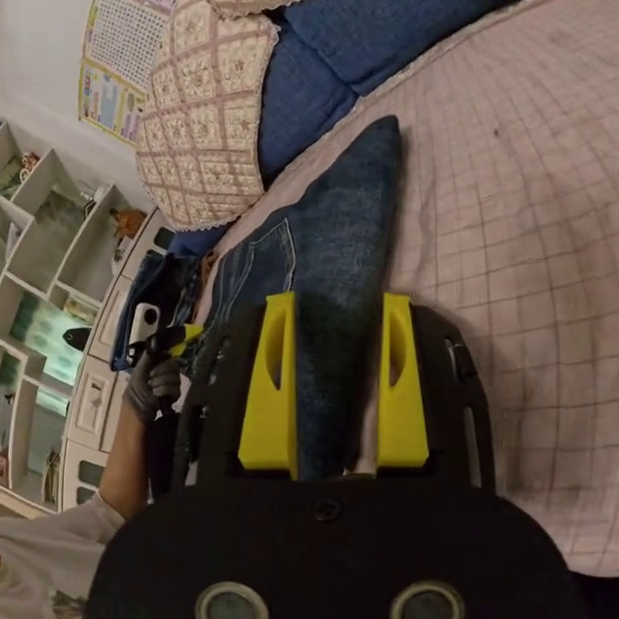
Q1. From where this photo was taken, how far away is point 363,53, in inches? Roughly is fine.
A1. Roughly 20 inches from the viewpoint.

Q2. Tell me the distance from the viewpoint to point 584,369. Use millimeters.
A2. Roughly 101 millimeters from the viewpoint.

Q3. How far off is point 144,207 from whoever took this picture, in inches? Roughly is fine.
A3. 86 inches or so.

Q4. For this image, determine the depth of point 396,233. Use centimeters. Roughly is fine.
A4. Its depth is about 29 centimeters.

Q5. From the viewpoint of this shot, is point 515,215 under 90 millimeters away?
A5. no

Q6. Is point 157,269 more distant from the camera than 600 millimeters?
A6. yes

